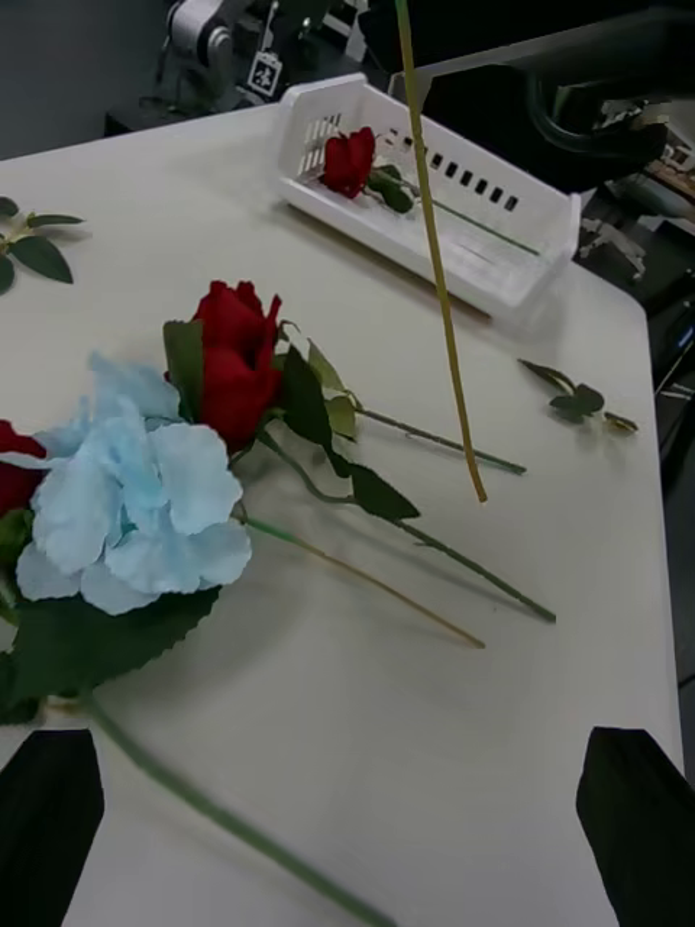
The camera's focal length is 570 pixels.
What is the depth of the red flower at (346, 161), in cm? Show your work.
True size ≈ 5.8 cm
Endpoints: (326, 159), (371, 164)
Size in the image = sqrt((371 - 326)^2 + (164 - 159)^2) = 45 px
Distance from the camera = focal length * true size / size in the image = 570 * 5.8 / 45 = 73.5 cm
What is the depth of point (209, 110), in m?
2.143
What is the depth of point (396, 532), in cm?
40.9
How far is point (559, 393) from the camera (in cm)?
64.3
